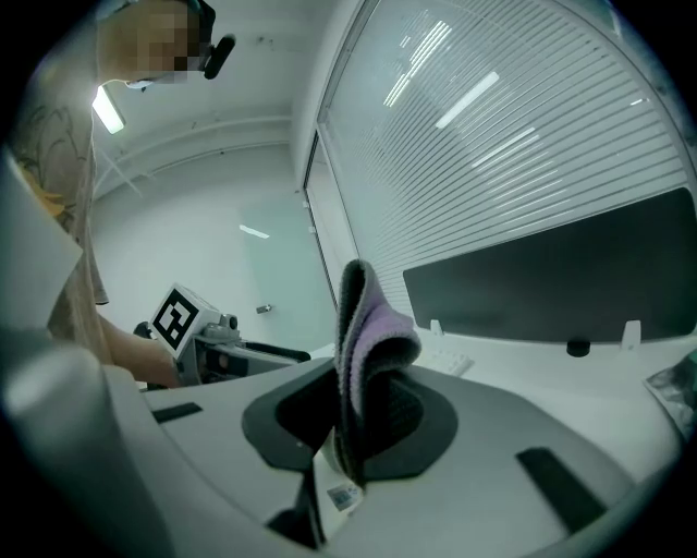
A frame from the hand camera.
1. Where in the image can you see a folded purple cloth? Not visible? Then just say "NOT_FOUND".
[365, 328]
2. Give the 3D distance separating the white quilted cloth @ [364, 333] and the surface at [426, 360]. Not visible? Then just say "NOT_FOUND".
NOT_FOUND
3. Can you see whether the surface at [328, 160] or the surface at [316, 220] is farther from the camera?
The surface at [316, 220] lies farther out.
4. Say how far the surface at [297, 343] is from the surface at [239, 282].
Straight line: 99.5 cm.
